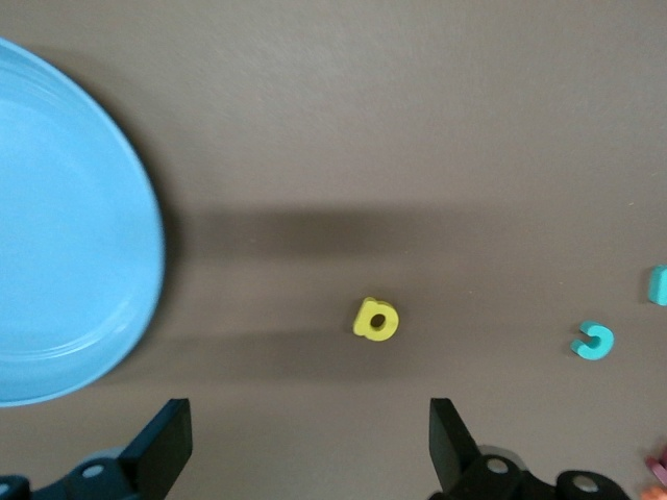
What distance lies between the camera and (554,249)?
25.3cm

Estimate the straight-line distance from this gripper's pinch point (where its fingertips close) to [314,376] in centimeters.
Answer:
10.2

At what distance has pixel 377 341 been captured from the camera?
26.1 centimetres

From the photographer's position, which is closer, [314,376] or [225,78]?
[225,78]

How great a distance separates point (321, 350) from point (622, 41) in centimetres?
25.0

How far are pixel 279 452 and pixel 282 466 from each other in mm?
11

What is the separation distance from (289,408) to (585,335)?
8.07 inches

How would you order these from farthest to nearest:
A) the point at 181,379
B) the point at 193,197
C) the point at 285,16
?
the point at 181,379 → the point at 193,197 → the point at 285,16

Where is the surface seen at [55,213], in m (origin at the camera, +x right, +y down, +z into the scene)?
(-0.157, -0.023, 0.223)

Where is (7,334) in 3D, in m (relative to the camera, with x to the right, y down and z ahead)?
(-0.195, 0.048, 0.238)

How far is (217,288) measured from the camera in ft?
0.804

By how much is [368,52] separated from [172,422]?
0.652 ft

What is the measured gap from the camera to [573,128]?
23.5 centimetres

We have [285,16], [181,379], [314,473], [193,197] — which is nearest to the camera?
[285,16]

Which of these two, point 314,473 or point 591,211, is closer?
point 591,211

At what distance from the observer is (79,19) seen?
0.205m

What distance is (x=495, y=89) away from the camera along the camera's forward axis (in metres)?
0.226

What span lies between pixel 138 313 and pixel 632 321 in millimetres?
313

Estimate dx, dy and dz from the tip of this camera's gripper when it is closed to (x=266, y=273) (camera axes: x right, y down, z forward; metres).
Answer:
(-0.032, -0.051, 0.081)

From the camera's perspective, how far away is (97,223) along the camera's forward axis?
225 mm

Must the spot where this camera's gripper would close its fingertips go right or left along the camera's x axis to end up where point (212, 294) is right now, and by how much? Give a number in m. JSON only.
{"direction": "left", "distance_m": 0.066}

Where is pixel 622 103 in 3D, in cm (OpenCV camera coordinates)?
(16.6, -8.8, 23.3)

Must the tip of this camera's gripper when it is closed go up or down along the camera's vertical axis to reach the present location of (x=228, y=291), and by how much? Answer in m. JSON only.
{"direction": "up", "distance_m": 0.040}

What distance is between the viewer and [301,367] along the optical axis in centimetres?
26.2

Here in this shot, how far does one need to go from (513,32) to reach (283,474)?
0.312 m

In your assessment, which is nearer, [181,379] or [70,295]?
[70,295]

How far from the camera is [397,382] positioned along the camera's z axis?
27.0cm
